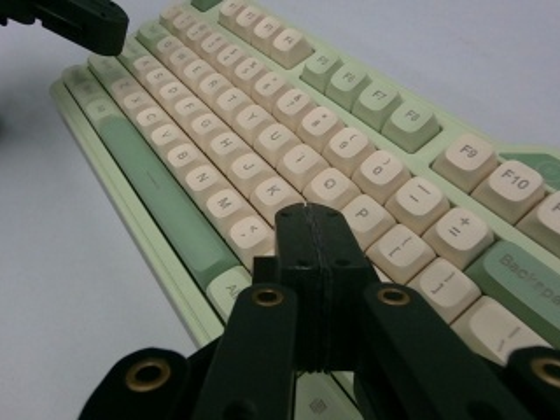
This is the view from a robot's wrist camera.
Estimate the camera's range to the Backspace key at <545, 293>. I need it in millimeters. 116 mm.
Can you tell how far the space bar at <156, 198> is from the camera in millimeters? 169 mm.
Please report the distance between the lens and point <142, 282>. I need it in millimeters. 178 mm.
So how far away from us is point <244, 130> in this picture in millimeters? 184 mm.
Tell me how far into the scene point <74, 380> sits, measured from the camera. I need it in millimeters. 156 mm.
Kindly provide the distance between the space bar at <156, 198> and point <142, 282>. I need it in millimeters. 41 mm.
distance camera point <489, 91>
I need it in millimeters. 214 mm.
